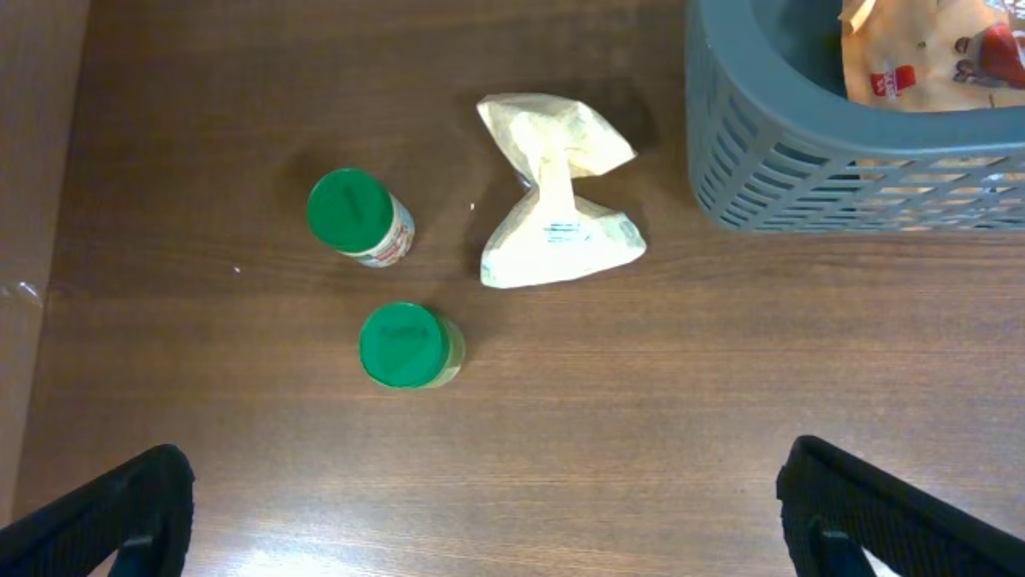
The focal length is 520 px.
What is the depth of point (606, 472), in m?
0.435
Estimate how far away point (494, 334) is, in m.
0.468
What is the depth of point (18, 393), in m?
0.518
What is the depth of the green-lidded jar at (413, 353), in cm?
38.8
